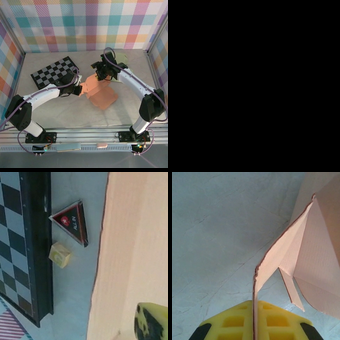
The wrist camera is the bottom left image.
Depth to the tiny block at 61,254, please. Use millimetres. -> approx. 381 millimetres
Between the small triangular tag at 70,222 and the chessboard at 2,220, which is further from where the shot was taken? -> the chessboard
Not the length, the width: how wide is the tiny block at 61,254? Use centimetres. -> approx. 3.3 centimetres
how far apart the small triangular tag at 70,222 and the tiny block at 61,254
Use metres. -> approx. 0.063 metres
